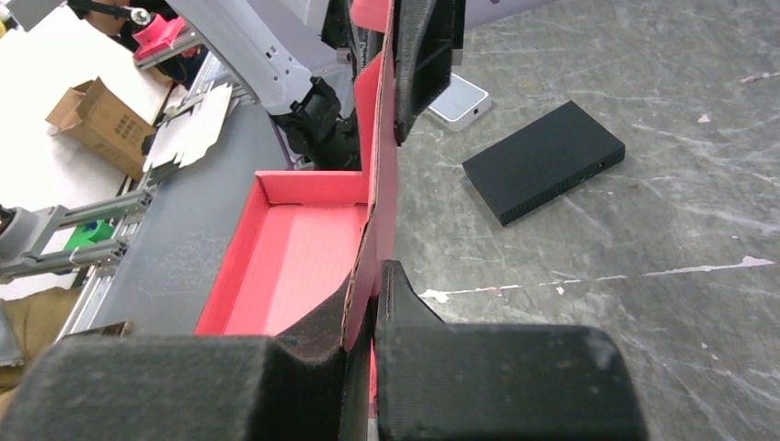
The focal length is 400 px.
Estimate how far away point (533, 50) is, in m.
0.619
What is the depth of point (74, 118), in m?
2.266
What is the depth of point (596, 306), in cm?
38.4
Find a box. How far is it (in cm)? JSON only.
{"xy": [90, 115], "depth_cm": 228.1}
